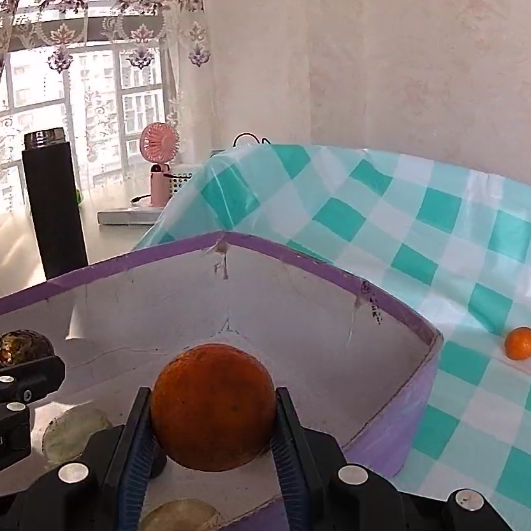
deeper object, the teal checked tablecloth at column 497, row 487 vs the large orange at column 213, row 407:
The teal checked tablecloth
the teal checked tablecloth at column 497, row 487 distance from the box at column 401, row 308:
170 mm
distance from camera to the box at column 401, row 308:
243 mm
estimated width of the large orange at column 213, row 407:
36 mm
